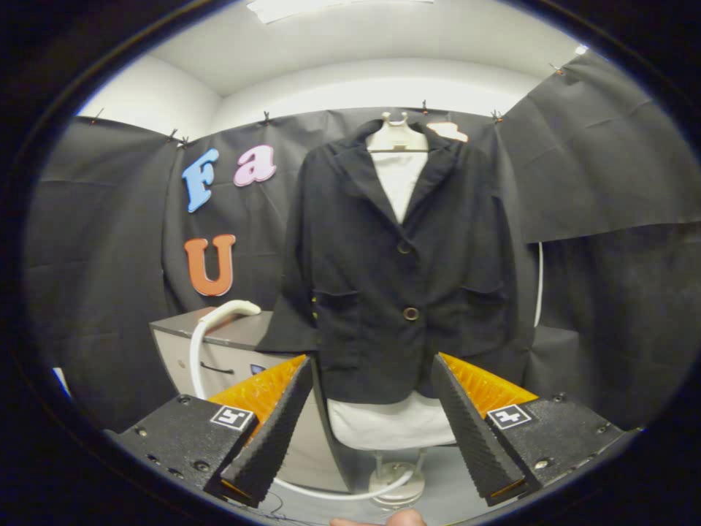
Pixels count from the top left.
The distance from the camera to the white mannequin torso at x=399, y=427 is 33.0 centimetres.
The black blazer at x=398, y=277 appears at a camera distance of 37.9 centimetres.
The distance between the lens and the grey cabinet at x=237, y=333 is 48.2 centimetres.
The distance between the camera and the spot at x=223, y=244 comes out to 91.7 centimetres.
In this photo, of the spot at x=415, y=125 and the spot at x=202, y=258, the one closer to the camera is the spot at x=415, y=125.
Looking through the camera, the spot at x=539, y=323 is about 76.6 centimetres away.
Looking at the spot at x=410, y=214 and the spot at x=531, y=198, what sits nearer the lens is the spot at x=410, y=214.
